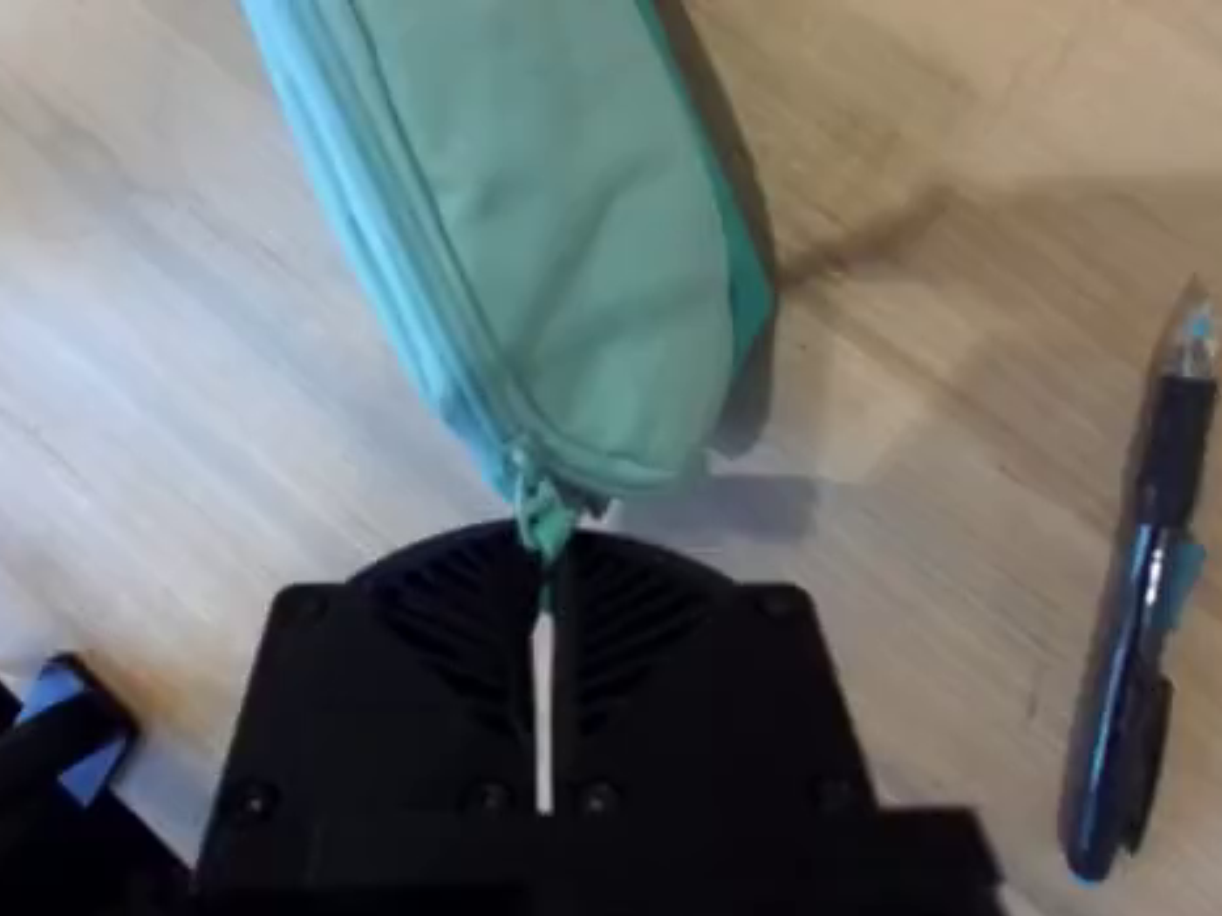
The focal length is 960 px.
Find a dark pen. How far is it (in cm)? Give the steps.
Pixel: (1113, 747)
Opposite edges: (1091, 880), (1208, 295)
Size in the image = √((1208 − 1091)² + (880 − 295)²) = 597 px
Real size ≈ 14.5 cm
Depth = focal length × real size / size in the image = 960 × 14.5 / 597 = 23.3 cm
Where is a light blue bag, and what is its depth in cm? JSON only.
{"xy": [519, 181], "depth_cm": 19.3}
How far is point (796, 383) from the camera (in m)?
0.25
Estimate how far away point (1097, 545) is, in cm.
23.2
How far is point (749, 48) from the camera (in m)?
0.23
